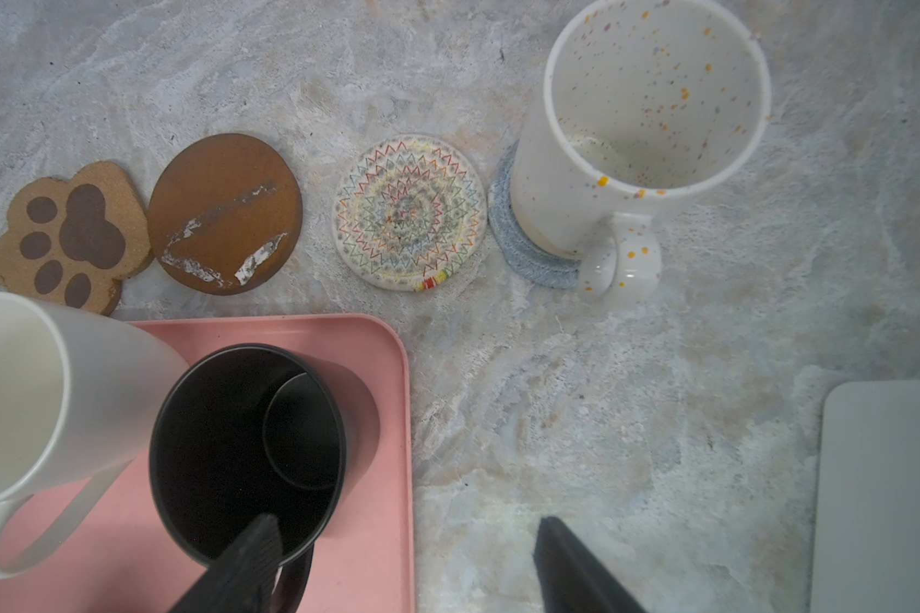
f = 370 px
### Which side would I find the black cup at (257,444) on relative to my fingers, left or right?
Left.

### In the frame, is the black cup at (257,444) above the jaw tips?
Yes.

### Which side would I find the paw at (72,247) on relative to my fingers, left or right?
Left.

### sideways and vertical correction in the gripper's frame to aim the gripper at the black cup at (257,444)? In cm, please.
9.7cm left, 7.5cm down.

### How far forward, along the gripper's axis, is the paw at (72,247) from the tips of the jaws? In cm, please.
20.5cm.

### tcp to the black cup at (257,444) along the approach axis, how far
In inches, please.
4.4in.

